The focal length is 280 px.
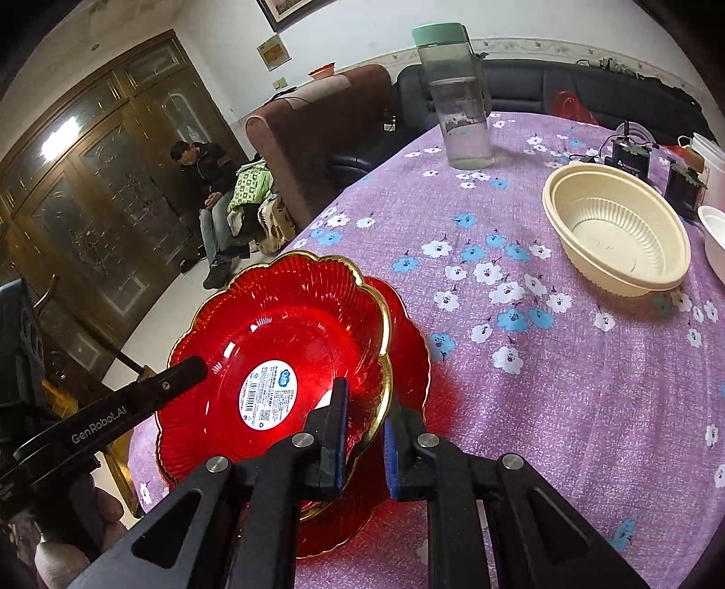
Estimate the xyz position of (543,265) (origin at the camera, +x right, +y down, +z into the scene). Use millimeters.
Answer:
(151, -39, 189)

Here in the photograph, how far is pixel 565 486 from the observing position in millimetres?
96

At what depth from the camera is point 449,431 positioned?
0.140 metres

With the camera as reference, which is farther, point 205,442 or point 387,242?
point 387,242

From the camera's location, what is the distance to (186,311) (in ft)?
6.330

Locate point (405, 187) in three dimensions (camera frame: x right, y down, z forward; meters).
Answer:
(0.060, -0.158, 0.324)

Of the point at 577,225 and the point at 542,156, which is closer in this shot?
the point at 577,225

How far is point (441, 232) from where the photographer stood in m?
0.254

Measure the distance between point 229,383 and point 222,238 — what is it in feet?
6.580

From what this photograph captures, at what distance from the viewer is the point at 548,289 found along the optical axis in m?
0.176

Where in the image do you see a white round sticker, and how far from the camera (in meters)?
(268, 395), 0.150 meters

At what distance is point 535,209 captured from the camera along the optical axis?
230mm

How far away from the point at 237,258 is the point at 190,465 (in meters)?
2.139

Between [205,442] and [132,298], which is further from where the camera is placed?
[132,298]

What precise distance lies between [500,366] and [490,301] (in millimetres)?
56

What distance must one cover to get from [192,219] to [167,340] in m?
1.454

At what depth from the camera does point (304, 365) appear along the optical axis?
15.2 cm

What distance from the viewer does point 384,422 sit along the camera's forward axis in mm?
93
